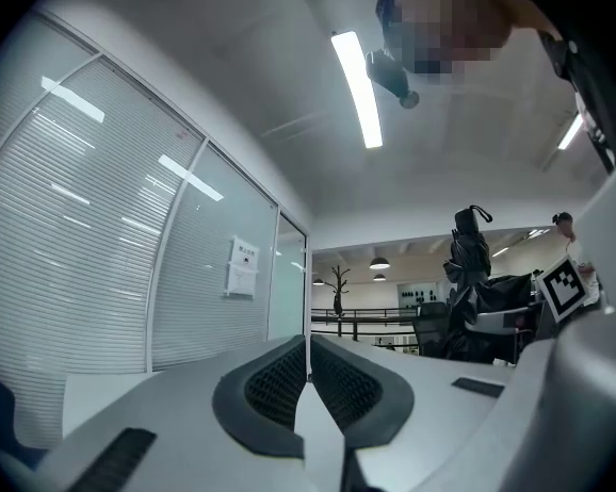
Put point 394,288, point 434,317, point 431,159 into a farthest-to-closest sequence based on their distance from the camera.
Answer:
point 394,288
point 431,159
point 434,317

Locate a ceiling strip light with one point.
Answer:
[357, 84]

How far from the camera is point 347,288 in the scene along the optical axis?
544.4 cm

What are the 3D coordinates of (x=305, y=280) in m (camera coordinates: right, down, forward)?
(-0.040, 0.510, 2.320)

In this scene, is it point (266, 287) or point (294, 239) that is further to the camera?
point (294, 239)

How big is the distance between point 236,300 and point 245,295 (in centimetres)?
10.5

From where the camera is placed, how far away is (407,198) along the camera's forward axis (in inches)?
89.21

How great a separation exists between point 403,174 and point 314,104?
72.21 inches

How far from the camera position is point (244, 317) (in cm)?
116.4

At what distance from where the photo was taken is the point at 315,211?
281.6 cm

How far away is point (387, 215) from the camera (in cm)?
231.5

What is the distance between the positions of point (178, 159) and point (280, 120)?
141.5 centimetres

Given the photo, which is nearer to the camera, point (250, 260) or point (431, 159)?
point (250, 260)

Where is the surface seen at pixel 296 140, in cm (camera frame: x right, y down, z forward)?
(-14.9, -144.0, 196.6)

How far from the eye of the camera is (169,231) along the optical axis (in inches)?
28.82

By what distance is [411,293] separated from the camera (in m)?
5.446

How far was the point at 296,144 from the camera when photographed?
203.4 cm

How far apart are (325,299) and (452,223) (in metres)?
3.505
